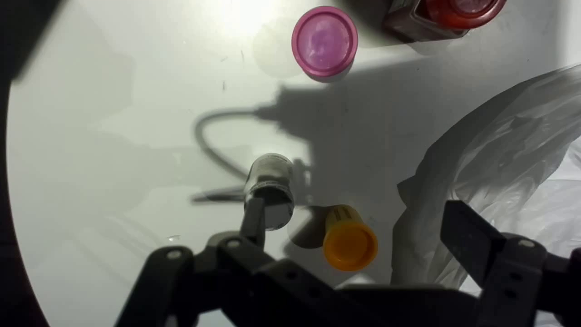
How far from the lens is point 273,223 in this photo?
0.877 feet

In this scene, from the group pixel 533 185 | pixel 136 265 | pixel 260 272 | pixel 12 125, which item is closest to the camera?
pixel 260 272

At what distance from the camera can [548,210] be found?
1.163 ft

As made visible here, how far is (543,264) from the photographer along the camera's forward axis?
10.7 centimetres

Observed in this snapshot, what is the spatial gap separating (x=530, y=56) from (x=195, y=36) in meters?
0.31

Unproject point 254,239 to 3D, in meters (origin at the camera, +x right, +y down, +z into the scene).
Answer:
(-0.014, 0.028, 0.125)

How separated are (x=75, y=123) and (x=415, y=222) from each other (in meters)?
0.36

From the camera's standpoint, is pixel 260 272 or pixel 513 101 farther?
pixel 513 101

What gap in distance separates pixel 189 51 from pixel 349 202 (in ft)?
0.71

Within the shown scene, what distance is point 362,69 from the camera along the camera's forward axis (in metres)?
0.31

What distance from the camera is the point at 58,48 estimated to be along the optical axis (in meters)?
0.31

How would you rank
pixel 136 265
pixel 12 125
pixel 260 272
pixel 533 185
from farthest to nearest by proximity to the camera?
pixel 136 265 > pixel 12 125 > pixel 533 185 > pixel 260 272

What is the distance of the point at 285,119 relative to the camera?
0.33 metres

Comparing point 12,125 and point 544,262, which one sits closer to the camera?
point 544,262

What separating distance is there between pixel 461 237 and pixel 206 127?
0.25 m

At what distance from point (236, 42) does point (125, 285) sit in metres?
0.30

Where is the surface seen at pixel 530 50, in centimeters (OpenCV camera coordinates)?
(22.0, -10.7, 30.8)

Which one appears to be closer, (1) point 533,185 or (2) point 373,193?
(1) point 533,185

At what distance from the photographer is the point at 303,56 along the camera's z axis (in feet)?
0.83

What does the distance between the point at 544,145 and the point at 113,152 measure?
398 millimetres

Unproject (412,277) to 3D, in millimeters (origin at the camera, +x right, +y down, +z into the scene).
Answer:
(135, 125, 373)

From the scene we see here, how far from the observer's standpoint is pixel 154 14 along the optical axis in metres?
0.30

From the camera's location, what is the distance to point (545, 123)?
0.928 ft
